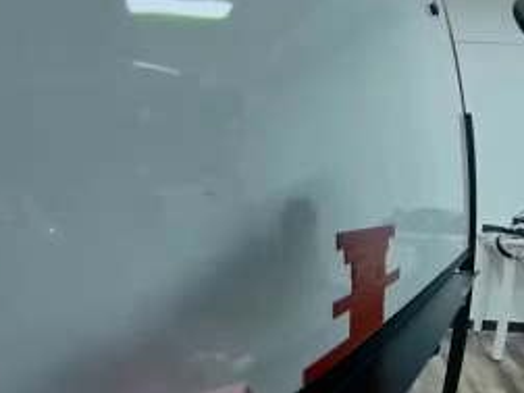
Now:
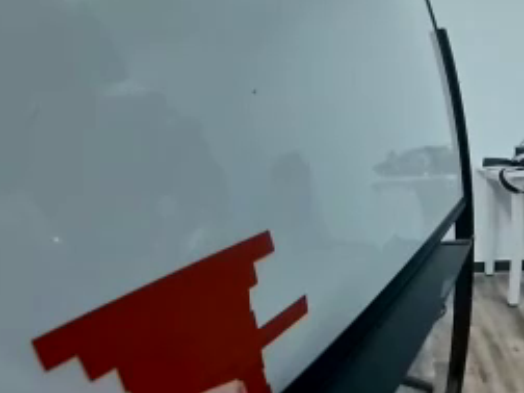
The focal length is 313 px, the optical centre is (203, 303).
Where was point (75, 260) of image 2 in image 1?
[347, 209]
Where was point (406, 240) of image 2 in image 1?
[436, 262]
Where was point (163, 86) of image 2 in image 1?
[371, 142]
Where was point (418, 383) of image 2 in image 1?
out of view
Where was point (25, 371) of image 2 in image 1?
[328, 251]
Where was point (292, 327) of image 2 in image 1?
[393, 284]
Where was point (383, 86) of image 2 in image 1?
[434, 158]
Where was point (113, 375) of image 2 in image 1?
[349, 269]
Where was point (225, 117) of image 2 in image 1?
[385, 163]
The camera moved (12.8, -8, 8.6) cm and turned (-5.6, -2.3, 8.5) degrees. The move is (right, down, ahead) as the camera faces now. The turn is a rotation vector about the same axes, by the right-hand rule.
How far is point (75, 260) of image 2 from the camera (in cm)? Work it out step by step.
Same point in image 1: (347, 209)
Lens distortion: too large to triangulate
Estimated depth ≈ 9.2 cm
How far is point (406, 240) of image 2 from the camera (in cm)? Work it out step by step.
Same point in image 1: (436, 262)
Lens distortion: too large to triangulate
Estimated depth ≈ 26.8 cm
